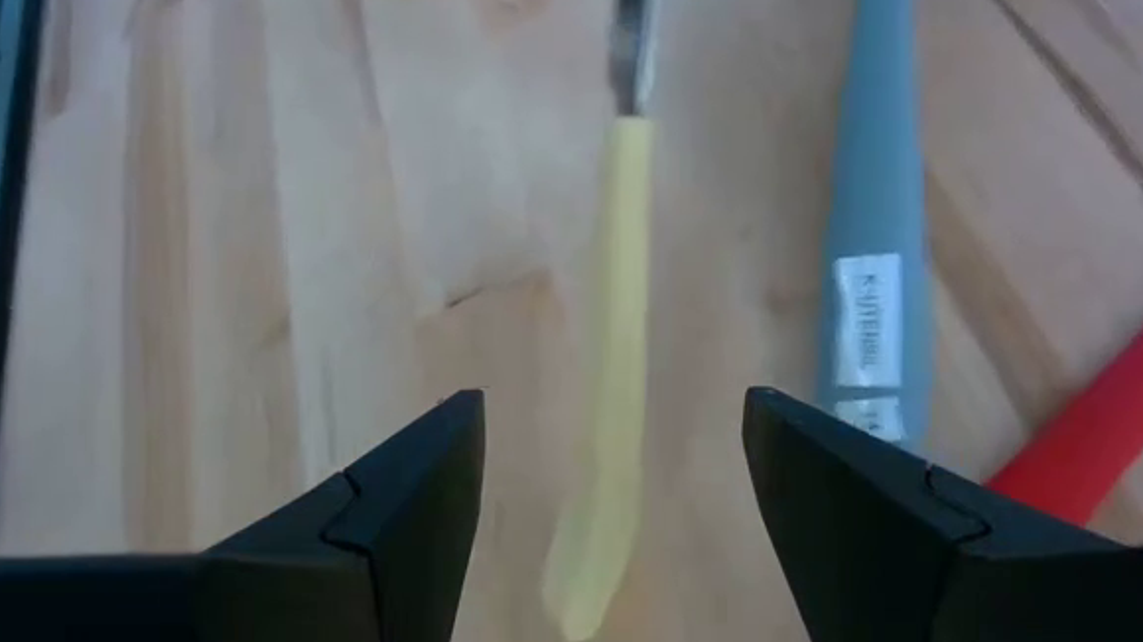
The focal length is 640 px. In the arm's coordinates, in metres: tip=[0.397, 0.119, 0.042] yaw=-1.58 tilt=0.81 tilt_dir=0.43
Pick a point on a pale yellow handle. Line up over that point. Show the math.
Pale yellow handle: pixel (598, 524)
Spot straight below the gripper: (695, 457)
Gap right in the picture ≈ -0.025 m
Gap up in the picture ≈ -0.015 m
Picture right, in the arm's axes = (cos(yaw), sin(yaw)) = (cos(-1.58), sin(-1.58)) = (-0.009, -1.000)
Picture up, in the arm's axes = (-sin(yaw), cos(yaw)) = (1.000, -0.009)
Move = gap right · picture right + gap up · picture up = -0.025 · (-0.009, -1.000) + (-0.015) · (1.000, -0.009) = (-0.015, 0.025) m
Goal = tip + move = (0.397, 0.119) + (-0.015, 0.025) = (0.382, 0.144) m
Length of the move = √((-0.015)² + 0.025²) = 0.029 m
Lined up before moving (within 0.02 m)? 0.029 ≥ 0.02, so no
